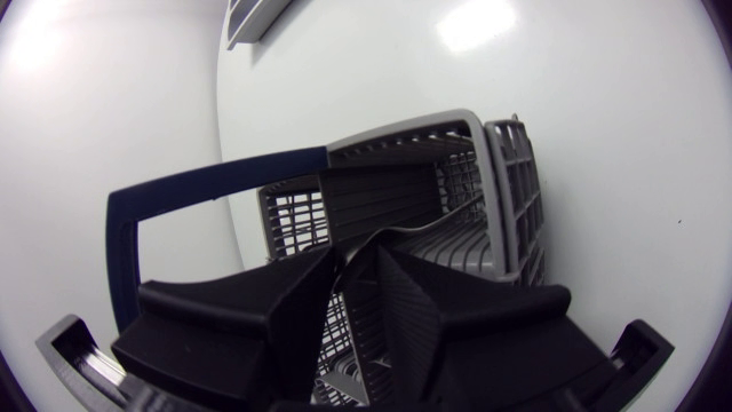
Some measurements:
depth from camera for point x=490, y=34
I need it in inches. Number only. 6.0
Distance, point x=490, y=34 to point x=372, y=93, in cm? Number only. 12.5
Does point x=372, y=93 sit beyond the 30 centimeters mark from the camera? No.
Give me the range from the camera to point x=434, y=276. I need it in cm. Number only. 6.5
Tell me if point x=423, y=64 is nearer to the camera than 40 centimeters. Yes.
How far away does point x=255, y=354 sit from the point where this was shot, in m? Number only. 0.036
